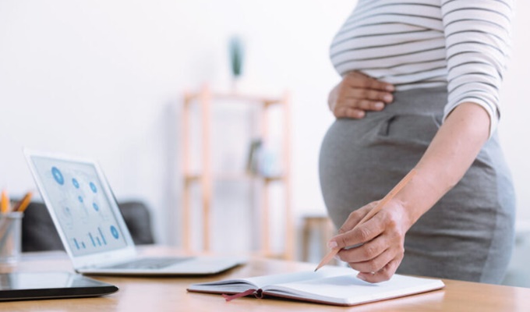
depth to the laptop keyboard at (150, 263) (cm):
153
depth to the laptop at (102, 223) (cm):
161
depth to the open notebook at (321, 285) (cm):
119
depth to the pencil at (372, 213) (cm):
121
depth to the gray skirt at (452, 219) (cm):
153
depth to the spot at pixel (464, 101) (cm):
136
